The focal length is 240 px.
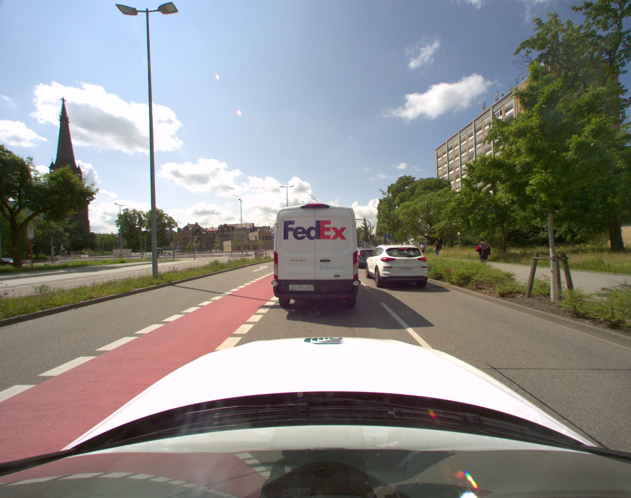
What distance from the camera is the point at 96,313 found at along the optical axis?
5.82 m

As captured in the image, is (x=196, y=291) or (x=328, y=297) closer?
(x=328, y=297)

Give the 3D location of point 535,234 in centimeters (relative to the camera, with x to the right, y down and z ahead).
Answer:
(2367, -155, 2500)

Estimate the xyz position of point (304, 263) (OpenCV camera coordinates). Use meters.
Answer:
(-0.25, 0.32, 5.39)

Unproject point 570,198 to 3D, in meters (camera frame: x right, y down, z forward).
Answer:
(14.48, -2.83, 13.17)

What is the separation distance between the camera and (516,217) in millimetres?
15486

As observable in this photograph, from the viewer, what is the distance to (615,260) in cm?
998

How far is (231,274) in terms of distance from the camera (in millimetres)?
14221

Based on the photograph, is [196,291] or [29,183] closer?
[196,291]

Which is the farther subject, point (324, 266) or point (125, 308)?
point (125, 308)

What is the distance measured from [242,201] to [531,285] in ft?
176

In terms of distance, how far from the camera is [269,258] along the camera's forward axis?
27965 millimetres

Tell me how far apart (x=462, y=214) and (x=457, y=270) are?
1078cm

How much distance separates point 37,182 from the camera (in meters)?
23.3

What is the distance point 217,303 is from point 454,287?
791cm

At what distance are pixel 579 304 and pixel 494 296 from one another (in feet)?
7.33

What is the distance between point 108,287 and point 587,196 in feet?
73.4

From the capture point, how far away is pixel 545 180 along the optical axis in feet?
16.4

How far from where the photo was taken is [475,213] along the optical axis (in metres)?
16.0

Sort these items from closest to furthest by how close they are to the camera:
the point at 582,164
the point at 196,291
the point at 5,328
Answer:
1. the point at 5,328
2. the point at 582,164
3. the point at 196,291

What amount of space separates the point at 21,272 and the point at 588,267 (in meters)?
34.9

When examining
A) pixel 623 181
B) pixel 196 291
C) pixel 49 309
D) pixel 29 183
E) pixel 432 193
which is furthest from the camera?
pixel 432 193

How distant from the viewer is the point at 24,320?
5276mm
